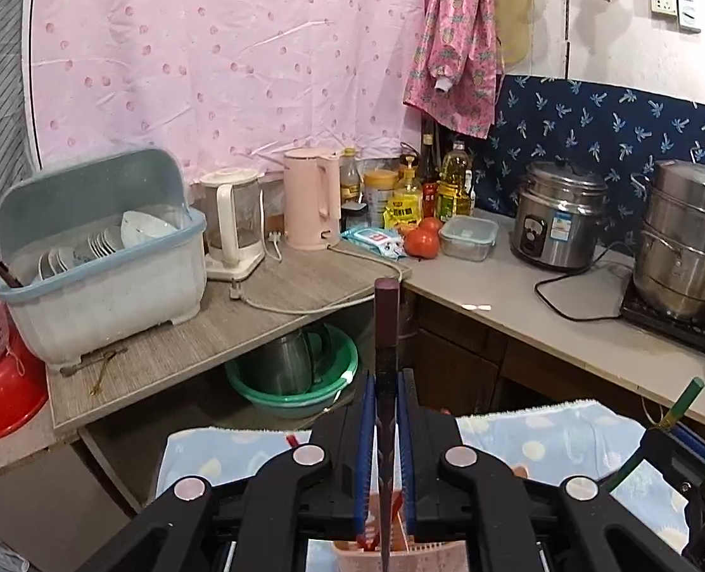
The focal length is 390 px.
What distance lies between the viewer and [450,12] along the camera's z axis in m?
0.971

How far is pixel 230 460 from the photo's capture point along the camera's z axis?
19.05 inches

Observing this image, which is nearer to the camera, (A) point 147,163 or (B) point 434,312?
(A) point 147,163

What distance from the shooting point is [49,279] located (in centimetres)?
47.3

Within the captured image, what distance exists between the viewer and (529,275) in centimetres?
94.4

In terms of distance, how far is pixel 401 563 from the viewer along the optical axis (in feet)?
0.885

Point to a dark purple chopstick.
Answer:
(386, 324)

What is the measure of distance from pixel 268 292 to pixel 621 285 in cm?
91.2

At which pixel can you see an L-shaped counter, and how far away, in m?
(538,309), 0.796 m

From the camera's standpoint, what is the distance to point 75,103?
1.951ft

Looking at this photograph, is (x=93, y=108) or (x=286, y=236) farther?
(x=286, y=236)

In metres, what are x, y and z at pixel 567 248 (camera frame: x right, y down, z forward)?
(0.560, -0.096, 0.906)

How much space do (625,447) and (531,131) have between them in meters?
1.033

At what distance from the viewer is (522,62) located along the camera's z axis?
1.125m

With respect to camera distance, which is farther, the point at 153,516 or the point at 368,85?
the point at 368,85

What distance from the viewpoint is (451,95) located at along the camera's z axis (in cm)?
120.9

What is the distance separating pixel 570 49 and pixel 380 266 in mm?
993

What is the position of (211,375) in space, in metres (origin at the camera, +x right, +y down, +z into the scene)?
(-0.397, 0.250, 1.027)

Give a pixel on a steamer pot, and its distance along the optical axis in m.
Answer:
(695, 235), 0.546 m

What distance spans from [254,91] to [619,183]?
42.40 inches

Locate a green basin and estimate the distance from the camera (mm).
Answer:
(287,404), 851 mm

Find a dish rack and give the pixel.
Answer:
(106, 254)

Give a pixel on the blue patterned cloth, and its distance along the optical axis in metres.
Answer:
(562, 438), 0.486 metres
